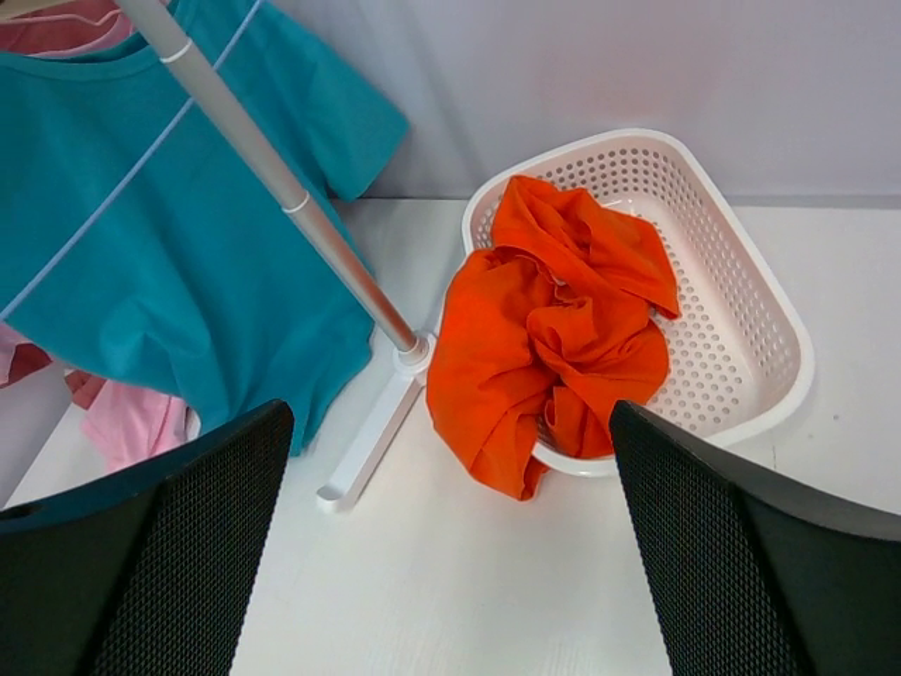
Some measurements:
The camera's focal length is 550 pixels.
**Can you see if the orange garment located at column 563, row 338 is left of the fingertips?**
No.

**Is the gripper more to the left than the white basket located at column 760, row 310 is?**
Yes.

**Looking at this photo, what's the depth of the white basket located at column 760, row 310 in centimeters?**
46.4 centimetres.

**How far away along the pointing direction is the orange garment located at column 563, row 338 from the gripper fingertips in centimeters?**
22.0 centimetres.

